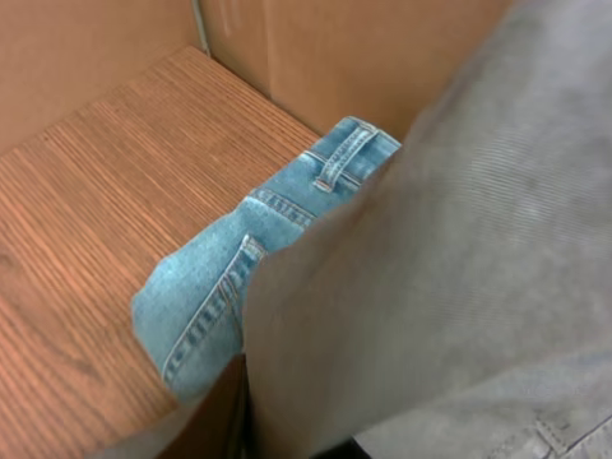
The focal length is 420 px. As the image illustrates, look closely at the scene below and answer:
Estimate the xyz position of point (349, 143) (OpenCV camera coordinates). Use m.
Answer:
(0.028, -0.057, 0.278)

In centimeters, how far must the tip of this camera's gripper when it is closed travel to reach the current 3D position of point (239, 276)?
15.6

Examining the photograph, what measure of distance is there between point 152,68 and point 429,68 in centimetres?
28.9

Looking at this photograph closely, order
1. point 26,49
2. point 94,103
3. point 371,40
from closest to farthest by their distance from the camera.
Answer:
point 371,40 < point 26,49 < point 94,103

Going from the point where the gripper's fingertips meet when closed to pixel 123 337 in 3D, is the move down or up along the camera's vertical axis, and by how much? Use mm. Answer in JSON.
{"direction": "down", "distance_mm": 40}

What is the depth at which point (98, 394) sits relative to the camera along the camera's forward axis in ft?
0.829

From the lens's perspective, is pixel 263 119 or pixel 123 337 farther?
pixel 263 119

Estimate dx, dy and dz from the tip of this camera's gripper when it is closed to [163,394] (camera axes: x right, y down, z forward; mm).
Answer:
(-82, 72, 162)

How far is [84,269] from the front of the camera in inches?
11.62

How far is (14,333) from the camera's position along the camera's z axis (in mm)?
266

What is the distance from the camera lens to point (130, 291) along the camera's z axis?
0.953ft

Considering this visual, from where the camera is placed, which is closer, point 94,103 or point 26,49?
point 26,49

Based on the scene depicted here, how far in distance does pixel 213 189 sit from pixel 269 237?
10.5 centimetres

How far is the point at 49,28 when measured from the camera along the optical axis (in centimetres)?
31.1

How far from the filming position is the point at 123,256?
0.304 m

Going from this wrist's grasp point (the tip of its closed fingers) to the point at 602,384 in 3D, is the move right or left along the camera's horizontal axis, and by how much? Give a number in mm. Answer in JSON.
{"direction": "right", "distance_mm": 154}

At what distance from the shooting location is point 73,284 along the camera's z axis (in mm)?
288

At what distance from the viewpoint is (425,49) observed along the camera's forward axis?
246 mm

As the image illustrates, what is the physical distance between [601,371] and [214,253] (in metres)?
0.210

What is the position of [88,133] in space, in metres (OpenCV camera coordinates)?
(-0.200, -0.088, 0.363)

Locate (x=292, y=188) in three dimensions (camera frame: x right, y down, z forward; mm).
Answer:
(-10, -28, 278)

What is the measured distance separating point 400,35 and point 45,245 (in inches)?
11.49

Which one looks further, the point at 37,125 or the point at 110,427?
the point at 37,125

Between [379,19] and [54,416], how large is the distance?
31.7 cm

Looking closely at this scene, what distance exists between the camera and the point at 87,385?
25.4 centimetres

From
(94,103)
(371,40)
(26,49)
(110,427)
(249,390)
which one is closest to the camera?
(249,390)

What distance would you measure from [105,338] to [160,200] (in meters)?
0.117
